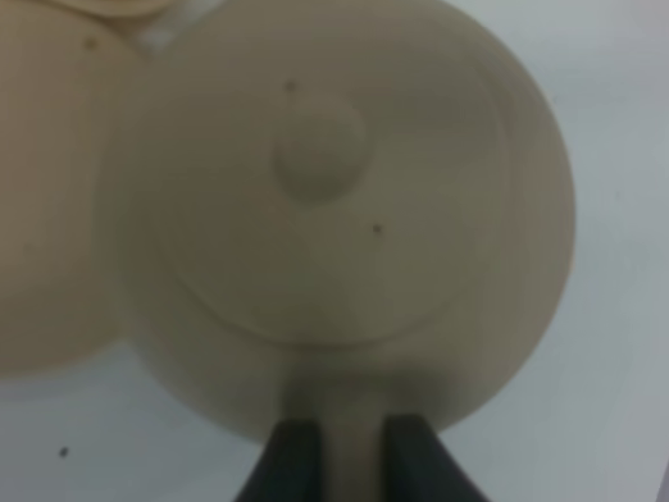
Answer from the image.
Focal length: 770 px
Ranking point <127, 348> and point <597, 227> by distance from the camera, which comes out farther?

Point <597, 227>

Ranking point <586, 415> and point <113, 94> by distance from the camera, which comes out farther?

Point <586, 415>

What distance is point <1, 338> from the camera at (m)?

0.226 metres

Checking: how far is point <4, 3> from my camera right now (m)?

0.198 metres

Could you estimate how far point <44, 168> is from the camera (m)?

0.219 metres

